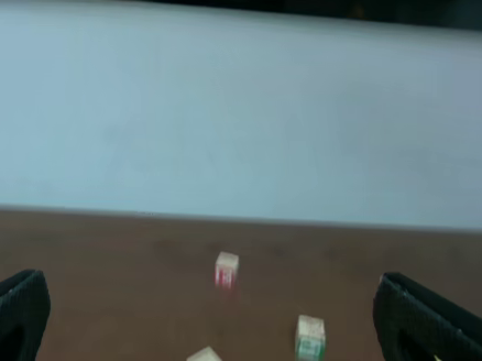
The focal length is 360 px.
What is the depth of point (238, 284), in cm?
52.8
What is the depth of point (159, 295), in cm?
49.5
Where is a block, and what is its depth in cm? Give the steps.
Position in the image: (309, 327)
Edge pixels: (296, 337), (325, 337)
Size in pixels = 325 − 296 = 29 px
Physical size ≈ 3.3 cm
Depth = focal length × physical size / size in pixels = 360 × 3.3 / 29 = 41.0 cm
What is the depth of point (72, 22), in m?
0.600
